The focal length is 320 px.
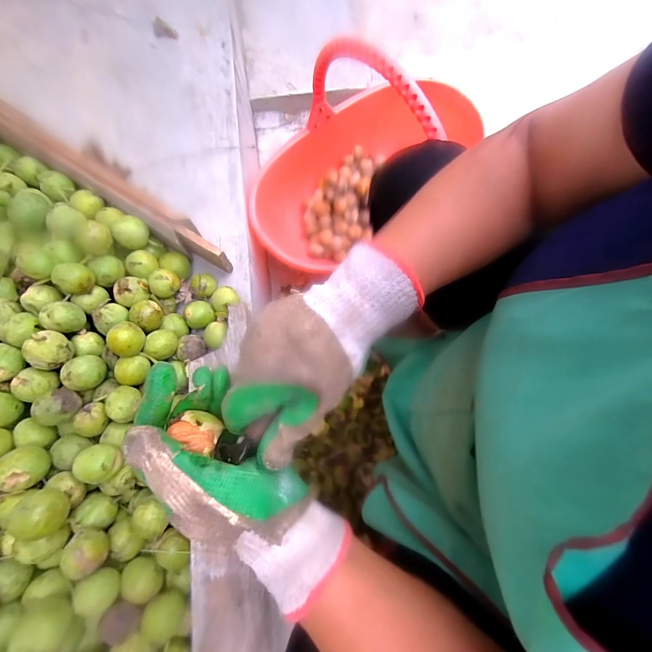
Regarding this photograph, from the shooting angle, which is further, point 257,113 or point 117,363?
point 257,113

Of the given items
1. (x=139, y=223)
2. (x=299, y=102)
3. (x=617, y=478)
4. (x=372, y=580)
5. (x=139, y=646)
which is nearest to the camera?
(x=617, y=478)

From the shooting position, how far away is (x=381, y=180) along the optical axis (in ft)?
1.159

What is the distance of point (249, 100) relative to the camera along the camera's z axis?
84.6 cm

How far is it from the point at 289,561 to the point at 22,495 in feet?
1.157

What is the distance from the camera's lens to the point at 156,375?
23.7 centimetres

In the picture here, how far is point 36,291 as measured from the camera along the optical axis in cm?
43.1

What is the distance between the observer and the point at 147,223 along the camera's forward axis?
0.513 meters

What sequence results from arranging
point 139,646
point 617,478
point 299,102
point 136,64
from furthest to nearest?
point 299,102 > point 136,64 > point 139,646 > point 617,478

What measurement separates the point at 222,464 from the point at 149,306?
0.331 metres

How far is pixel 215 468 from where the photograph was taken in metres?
0.206

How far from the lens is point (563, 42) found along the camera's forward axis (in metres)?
1.065

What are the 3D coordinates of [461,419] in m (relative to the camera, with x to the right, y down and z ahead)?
(0.130, 0.090, 0.310)

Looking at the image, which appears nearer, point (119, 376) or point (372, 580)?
point (372, 580)

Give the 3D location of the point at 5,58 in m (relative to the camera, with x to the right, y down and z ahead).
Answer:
(-0.695, -0.580, 0.703)

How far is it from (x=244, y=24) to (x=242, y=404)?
1316 millimetres

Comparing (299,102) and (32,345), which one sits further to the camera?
(299,102)

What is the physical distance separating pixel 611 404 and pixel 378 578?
0.182m

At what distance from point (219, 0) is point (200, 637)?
1.470 meters

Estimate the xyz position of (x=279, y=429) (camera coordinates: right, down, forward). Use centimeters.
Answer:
(-3.2, 7.0, 21.8)

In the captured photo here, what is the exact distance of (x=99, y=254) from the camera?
1.535ft

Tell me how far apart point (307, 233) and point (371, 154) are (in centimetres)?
25.2

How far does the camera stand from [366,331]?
22.8cm
